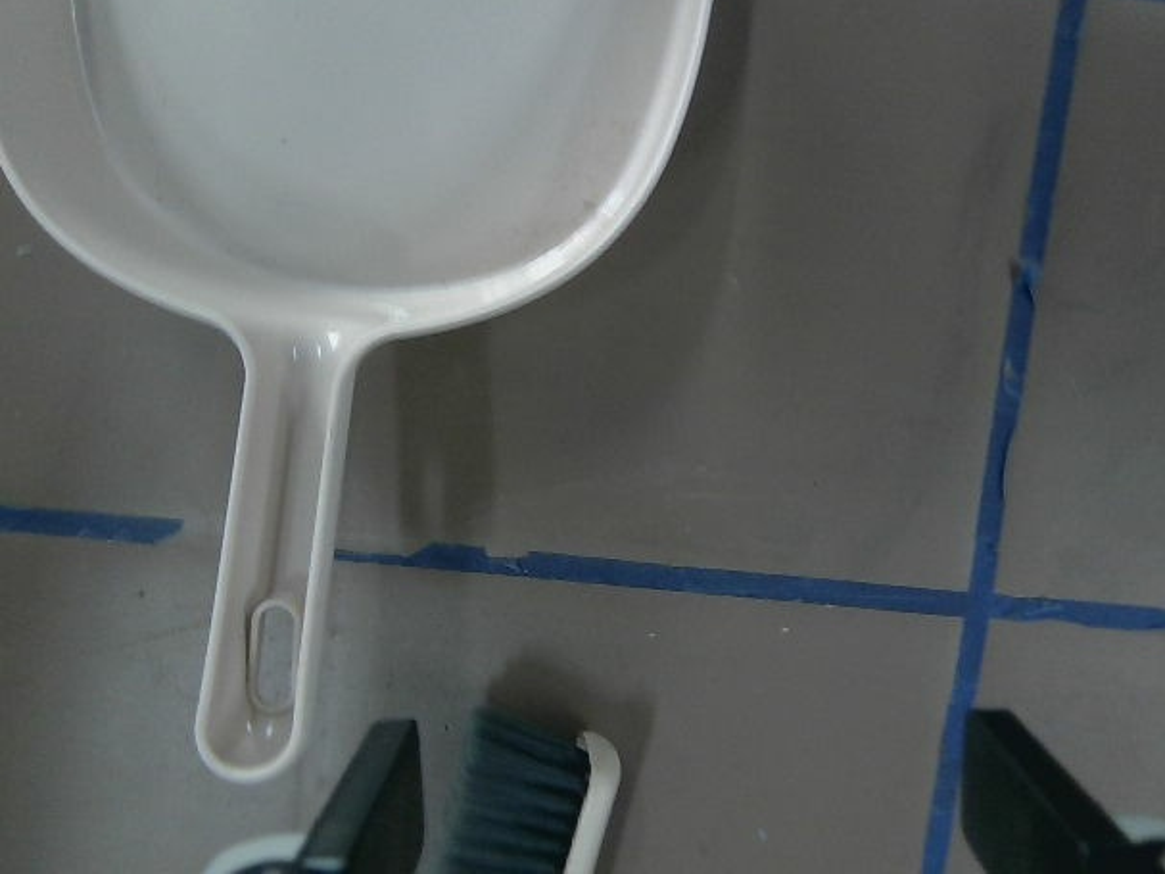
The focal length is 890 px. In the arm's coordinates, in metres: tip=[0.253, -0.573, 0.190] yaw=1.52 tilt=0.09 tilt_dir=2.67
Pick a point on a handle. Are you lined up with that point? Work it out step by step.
Handle: at (300, 533)
Going straight down, the gripper lands at: (635, 551)
Error right in the picture ≈ -0.104 m
Error up in the picture ≈ 0.021 m
Picture right, in the arm's axes = (cos(yaw), sin(yaw)) = (cos(1.52), sin(1.52)) = (0.051, 0.999)
Picture up, in the arm's axes = (-sin(yaw), cos(yaw)) = (-0.999, 0.051)
Move = error right · picture right + error up · picture up = -0.104 · (0.051, 0.999) + 0.021 · (-0.999, 0.051) = (-0.026, -0.103) m
Target = tip + move = (0.253, -0.573) + (-0.026, -0.103) = (0.227, -0.676) m
Length of the move = √((-0.026)² + (-0.103)²) = 0.106 m
Lined up (within 0.02 m)? 0.106 ≥ 0.02, so no
